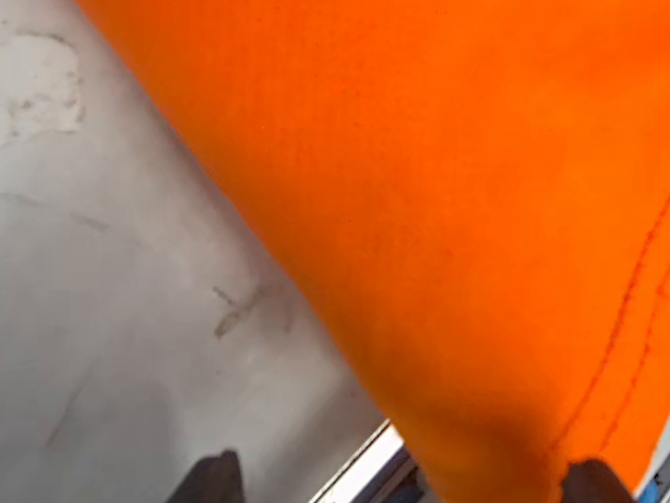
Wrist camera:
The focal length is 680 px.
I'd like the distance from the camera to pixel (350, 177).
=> 9.7 centimeters
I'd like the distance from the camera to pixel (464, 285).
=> 10.5 centimeters
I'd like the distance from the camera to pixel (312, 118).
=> 9.3 centimeters
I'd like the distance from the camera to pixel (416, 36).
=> 9.2 centimeters
